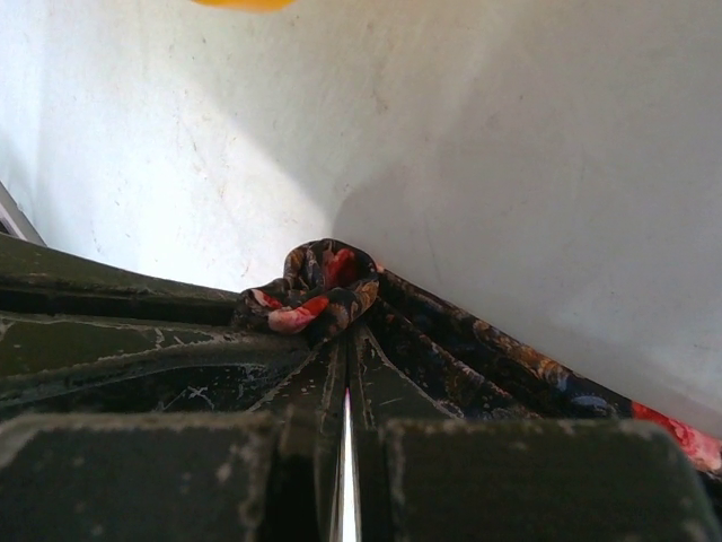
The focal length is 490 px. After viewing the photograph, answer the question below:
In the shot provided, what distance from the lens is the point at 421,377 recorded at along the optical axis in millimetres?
134

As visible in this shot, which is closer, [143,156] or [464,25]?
[464,25]

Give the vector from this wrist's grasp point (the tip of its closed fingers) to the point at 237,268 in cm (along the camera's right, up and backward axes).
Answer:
(-4.2, 1.9, -3.3)

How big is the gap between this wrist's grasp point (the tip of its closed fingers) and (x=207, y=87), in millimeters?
95

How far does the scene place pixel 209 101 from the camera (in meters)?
0.164

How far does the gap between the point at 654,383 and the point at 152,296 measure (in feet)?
0.351

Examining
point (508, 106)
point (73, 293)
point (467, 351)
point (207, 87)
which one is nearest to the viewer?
point (73, 293)

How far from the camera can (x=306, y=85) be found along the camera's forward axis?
13.8 cm

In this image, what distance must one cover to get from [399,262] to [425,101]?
4.4cm

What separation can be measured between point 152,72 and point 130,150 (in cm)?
3.9

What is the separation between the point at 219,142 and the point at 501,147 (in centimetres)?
10.0

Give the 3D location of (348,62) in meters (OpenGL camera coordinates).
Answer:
(-0.004, 0.055, -0.128)

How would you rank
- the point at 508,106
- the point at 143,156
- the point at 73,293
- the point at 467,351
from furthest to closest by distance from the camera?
the point at 143,156 → the point at 467,351 → the point at 508,106 → the point at 73,293

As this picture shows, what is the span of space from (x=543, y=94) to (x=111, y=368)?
9.8cm

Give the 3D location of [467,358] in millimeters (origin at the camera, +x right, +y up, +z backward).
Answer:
(28, -23, -130)

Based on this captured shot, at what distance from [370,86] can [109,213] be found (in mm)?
160

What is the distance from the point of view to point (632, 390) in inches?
4.35

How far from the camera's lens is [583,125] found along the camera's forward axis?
0.330 ft

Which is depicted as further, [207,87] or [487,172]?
[207,87]

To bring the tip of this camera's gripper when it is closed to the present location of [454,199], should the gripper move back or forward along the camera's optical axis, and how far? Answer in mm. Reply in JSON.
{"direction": "back", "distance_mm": 27}

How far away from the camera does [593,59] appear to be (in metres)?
0.096

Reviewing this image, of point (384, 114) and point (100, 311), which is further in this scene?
point (384, 114)

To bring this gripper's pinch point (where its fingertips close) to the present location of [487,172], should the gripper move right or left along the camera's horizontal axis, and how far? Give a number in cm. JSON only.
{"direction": "right", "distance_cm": 3.4}

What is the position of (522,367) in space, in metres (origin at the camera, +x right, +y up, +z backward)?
(0.040, -0.024, -0.120)

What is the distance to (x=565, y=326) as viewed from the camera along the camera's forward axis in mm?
115

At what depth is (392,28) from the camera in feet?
0.389

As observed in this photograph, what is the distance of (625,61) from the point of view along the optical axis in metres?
0.093
